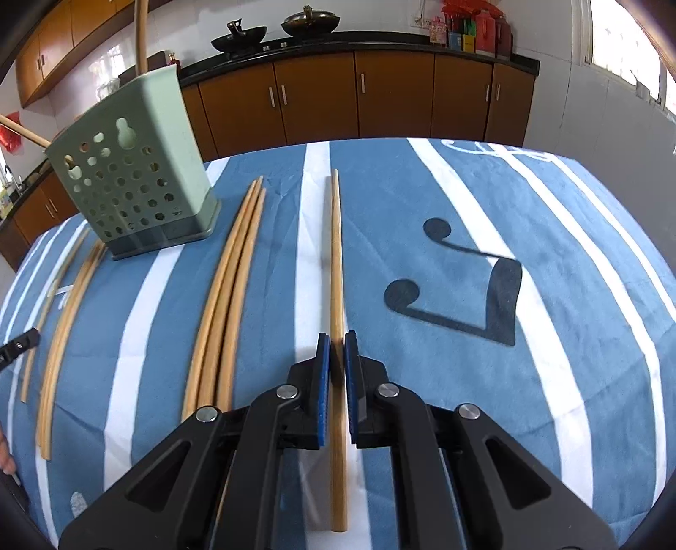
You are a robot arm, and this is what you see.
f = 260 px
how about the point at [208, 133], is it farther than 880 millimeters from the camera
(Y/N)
Y

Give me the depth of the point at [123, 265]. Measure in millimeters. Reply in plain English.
The point at [123, 265] appears at a camera distance of 192 millimeters.

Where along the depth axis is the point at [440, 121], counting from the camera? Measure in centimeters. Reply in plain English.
Seen from the camera, the point at [440, 121] lies at a depth of 121.1 centimeters.

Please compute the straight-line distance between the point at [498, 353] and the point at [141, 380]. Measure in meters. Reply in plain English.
Taking depth into account, the point at [498, 353] and the point at [141, 380] are 0.214 meters apart.

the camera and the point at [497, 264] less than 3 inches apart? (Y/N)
N

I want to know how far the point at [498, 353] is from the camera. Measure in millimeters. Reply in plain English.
In this image, the depth of the point at [498, 353] is roughly 120 millimeters.

